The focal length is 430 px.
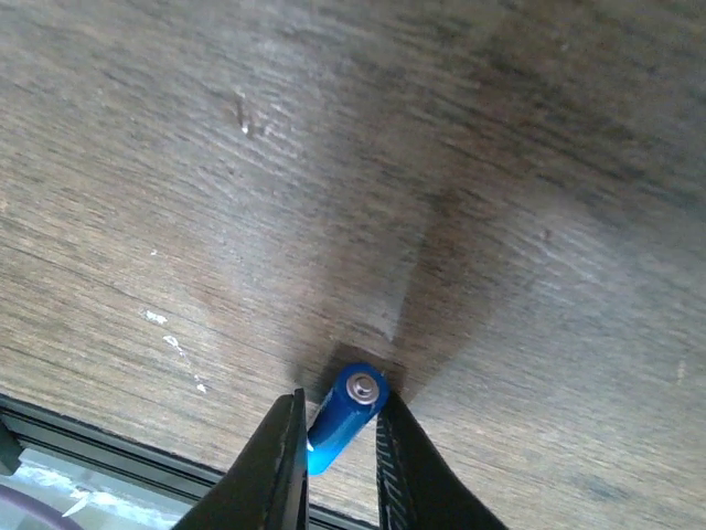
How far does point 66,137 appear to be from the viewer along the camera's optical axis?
0.063 m

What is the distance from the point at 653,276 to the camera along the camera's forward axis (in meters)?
0.057

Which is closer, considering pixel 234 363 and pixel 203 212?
pixel 203 212

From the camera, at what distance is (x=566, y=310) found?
0.064 m

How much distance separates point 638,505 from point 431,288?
3.38 inches

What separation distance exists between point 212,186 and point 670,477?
10.8 cm

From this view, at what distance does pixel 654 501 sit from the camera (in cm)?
10.0

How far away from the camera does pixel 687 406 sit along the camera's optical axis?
0.073 metres

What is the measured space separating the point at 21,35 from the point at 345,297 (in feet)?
0.185

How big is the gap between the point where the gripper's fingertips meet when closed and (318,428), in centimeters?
0.9

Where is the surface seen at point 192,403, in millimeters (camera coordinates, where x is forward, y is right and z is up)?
(120, -45, -39)

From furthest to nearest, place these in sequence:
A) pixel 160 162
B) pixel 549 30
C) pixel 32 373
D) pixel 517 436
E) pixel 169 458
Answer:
1. pixel 169 458
2. pixel 32 373
3. pixel 517 436
4. pixel 160 162
5. pixel 549 30

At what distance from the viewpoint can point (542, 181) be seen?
51mm

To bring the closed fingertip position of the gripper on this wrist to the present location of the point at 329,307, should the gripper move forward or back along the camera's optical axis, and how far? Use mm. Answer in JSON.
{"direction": "back", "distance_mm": 18}

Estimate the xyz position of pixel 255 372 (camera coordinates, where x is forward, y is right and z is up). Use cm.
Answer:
(10.0, -2.2, -2.5)

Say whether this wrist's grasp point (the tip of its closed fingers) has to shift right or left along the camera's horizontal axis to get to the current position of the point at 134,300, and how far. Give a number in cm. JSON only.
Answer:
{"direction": "left", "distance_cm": 4.7}

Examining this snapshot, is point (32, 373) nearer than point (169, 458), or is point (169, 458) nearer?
point (32, 373)

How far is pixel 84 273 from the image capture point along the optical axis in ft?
0.285

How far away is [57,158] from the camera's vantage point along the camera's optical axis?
0.066 meters

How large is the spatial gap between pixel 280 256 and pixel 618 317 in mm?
52

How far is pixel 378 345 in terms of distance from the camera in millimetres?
81

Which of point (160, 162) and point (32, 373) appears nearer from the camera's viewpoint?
point (160, 162)

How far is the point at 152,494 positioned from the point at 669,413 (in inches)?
8.29

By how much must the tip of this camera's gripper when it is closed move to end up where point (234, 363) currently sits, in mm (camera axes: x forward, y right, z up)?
(4, -28, 12)

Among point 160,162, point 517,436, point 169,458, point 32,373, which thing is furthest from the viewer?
point 169,458

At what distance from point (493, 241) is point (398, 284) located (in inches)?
0.66

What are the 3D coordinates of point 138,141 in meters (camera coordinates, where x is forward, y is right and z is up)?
(0.060, -0.030, 0.017)
